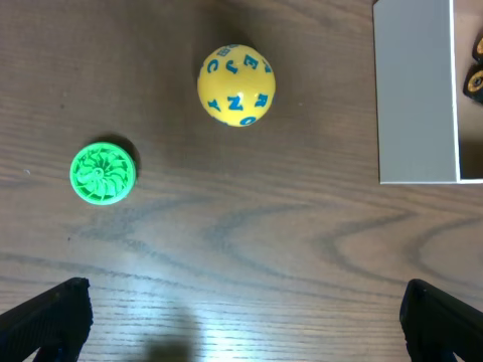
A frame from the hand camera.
In the photo, is the ball right or left of the green disc?
Right
if the fingers only open to 2 cm, is the green disc narrow enough for them?
Nope
Tell me whether the green disc needs to go down or up in the image to reach the ball.
Up
Is the ball too wide to fit between gripper fingers that open to 9 cm?
Nope
